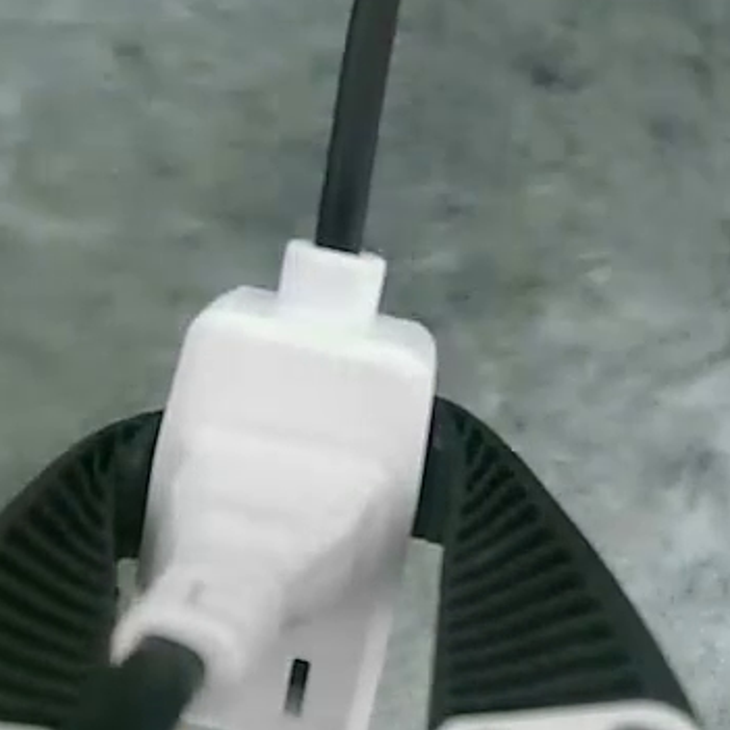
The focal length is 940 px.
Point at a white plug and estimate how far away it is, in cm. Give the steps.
Position in the image: (292, 446)
Endpoints: (154, 464), (410, 519)
Size in pixels = √((410 - 154)² + (519 - 464)²) = 262 px
Physical size ≈ 3.2 cm
Depth = focal length × physical size / size in pixels = 940 × 3.2 / 262 = 11.5 cm
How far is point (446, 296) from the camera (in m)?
0.167
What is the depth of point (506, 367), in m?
0.172
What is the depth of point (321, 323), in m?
0.116
